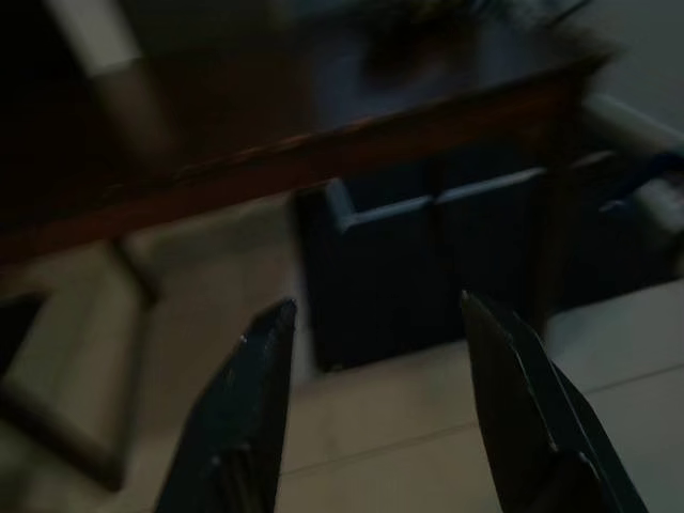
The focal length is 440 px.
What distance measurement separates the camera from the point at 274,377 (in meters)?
0.08

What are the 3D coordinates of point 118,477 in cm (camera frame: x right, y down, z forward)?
(-45.7, 44.7, 87.7)

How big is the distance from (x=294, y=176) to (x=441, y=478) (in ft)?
2.11

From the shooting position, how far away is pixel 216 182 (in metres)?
0.51

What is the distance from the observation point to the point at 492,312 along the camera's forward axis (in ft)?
0.30

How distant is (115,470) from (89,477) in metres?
0.05

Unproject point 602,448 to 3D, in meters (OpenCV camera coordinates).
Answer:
(0.039, 0.029, 0.066)

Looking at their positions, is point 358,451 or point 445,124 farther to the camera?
point 358,451

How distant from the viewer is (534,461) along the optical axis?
0.237ft

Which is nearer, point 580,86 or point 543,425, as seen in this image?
point 543,425

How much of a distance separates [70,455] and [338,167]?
28.84 inches

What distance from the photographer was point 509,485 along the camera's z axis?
0.268 feet

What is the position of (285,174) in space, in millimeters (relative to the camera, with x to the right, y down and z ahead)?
(-70, -97, 523)

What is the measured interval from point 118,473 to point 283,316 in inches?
39.37

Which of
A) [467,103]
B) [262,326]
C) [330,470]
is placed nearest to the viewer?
[262,326]

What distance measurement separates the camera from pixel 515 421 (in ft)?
0.26

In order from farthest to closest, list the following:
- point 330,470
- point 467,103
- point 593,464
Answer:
1. point 330,470
2. point 467,103
3. point 593,464

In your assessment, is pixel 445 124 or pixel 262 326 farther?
pixel 445 124

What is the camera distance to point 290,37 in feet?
2.91

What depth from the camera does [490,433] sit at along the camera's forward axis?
0.09 metres

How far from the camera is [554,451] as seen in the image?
0.221 ft

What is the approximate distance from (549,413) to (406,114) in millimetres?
483
